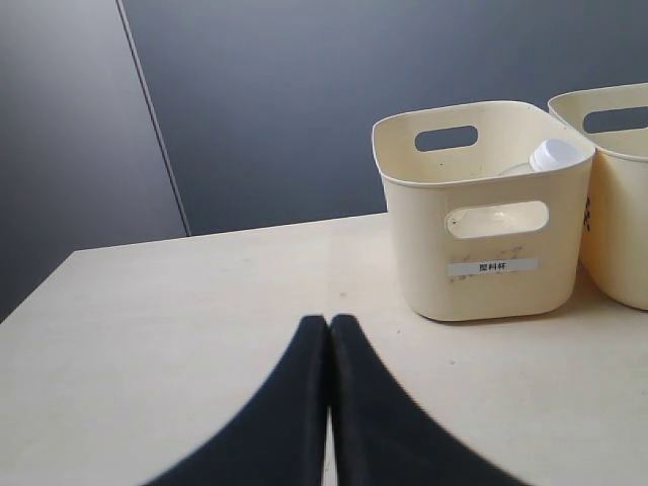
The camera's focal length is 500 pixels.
The camera sees pixel (342, 267) at a depth of 60.5 centimeters.
The camera sees pixel (326, 291) at a depth of 56.3 centimeters.
The camera sees pixel (288, 96) at a depth of 101.2 centimeters.
The camera sees pixel (377, 246) at a depth of 64.3 centimeters.
The camera sees pixel (175, 141) at a depth of 105.6 centimeters.
The camera sees pixel (87, 108) at a depth of 103.3 centimeters.
A straight line from pixel (326, 291) to pixel (175, 141) would be 63.5 centimeters long.
The scene depth at pixel (398, 448) is 6.6 centimeters.
